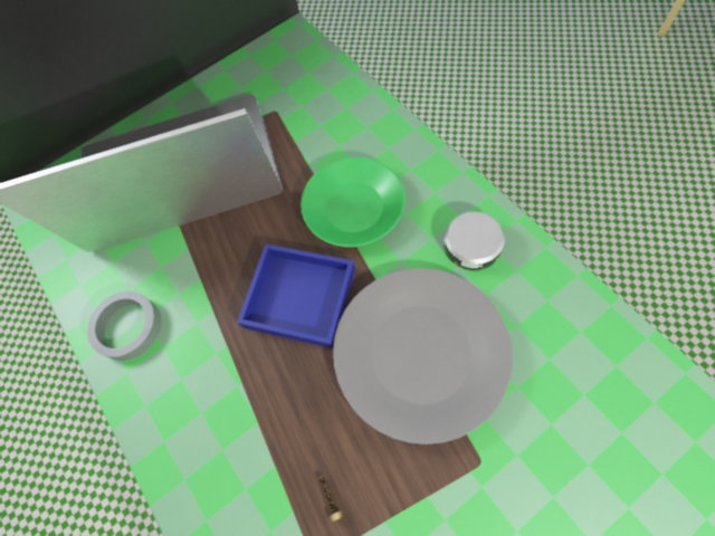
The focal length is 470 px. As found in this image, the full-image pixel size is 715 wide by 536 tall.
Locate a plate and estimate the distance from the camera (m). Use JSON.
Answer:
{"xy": [353, 201], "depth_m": 0.756}

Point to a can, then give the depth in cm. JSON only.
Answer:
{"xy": [474, 240], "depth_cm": 67.3}

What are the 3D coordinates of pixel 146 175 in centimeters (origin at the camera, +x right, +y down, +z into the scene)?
(-28.3, -12.4, 63.1)

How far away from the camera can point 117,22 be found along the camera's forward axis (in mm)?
778

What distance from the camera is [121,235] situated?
0.745m

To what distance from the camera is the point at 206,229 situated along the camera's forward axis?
0.768m

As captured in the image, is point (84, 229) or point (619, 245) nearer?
point (84, 229)

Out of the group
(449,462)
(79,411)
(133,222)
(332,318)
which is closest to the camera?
(449,462)

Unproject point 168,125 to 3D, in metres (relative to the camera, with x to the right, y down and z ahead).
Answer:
(-0.344, -0.259, 0.852)

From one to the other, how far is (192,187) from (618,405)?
0.650 m

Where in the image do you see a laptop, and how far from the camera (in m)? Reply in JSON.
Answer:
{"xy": [153, 178], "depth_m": 0.640}

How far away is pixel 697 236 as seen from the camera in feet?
4.933

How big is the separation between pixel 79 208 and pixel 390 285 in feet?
1.464

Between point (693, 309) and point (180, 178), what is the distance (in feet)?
4.881

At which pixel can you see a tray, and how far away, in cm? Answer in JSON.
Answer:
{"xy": [297, 295], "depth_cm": 70.1}

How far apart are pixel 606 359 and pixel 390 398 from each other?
291 mm

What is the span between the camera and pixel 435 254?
0.709 m

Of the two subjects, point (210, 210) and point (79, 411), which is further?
point (79, 411)

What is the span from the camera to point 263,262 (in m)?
0.699

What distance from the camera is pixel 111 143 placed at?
2.784 feet

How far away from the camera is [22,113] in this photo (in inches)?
31.01
